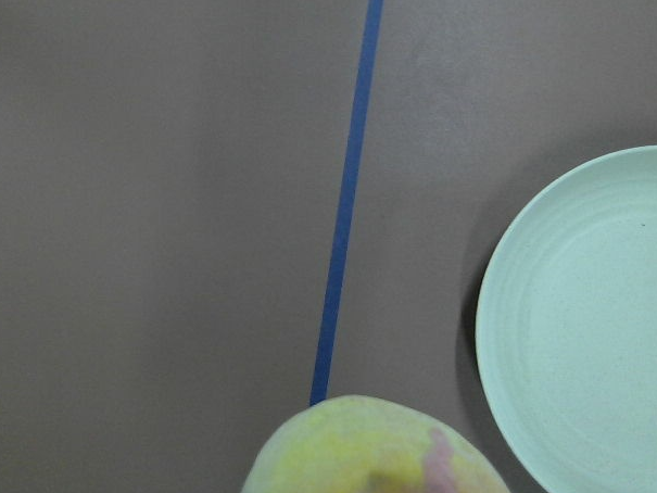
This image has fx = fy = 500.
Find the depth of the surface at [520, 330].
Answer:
315mm
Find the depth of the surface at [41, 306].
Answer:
341mm
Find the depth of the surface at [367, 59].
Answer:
345mm
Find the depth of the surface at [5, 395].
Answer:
337mm
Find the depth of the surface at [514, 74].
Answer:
338mm
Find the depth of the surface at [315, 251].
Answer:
335mm
